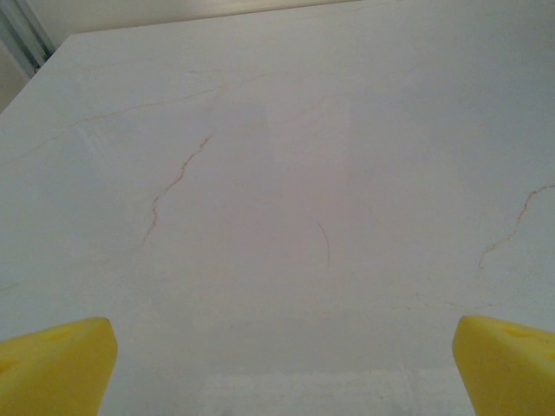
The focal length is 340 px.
Q: What's nearer the camera in this picture, the spot at x=124, y=315 or the spot at x=401, y=37?
A: the spot at x=124, y=315
Q: For the spot at x=184, y=146 and the spot at x=7, y=263, which is farther from the camera?
A: the spot at x=184, y=146
Q: Is it the case that the spot at x=35, y=190 is closer to the camera than the spot at x=305, y=231? Write 1 for yes and 0 for no.
A: 0
Q: From where this photo was taken, how far away is the spot at x=408, y=207? Round it.
A: 19 cm
